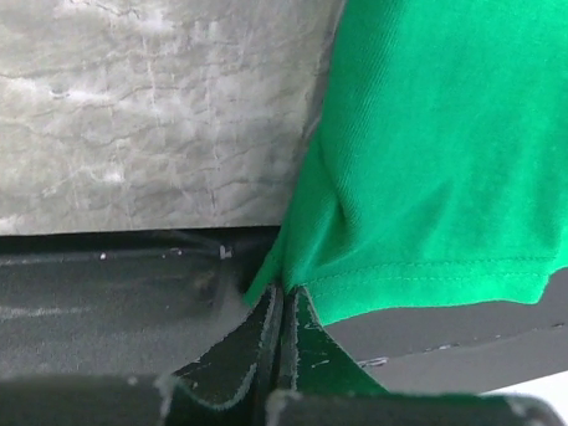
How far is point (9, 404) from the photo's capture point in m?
0.033

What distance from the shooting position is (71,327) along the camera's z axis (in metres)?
0.138

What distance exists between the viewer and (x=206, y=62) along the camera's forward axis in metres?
0.109

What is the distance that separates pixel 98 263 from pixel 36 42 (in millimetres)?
57

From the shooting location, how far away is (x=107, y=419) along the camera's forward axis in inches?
1.26

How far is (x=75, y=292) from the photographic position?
13.2cm

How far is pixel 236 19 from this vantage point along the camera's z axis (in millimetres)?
106

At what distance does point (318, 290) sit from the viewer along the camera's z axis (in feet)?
0.501

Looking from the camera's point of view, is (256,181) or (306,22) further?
(256,181)

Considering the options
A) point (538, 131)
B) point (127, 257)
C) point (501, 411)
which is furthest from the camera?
point (538, 131)

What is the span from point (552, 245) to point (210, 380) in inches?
5.93

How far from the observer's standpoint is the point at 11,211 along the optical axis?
115 millimetres

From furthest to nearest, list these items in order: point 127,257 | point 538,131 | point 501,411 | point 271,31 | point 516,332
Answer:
point 516,332
point 538,131
point 127,257
point 271,31
point 501,411

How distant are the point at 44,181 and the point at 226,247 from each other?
1.99 inches

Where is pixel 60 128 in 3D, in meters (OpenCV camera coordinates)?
(-0.048, -0.018, 0.107)

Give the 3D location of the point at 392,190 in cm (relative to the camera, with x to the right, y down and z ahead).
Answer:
(3.1, -0.6, 13.9)

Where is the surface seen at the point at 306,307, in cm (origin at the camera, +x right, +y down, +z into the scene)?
(0.6, 2.4, 12.0)

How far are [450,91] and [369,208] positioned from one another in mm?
39

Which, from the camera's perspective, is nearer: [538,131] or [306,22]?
[306,22]

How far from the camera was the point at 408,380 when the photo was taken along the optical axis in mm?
222

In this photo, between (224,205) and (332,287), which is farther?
(332,287)

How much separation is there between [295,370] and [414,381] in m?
0.166

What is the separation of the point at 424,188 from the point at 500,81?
0.121 feet
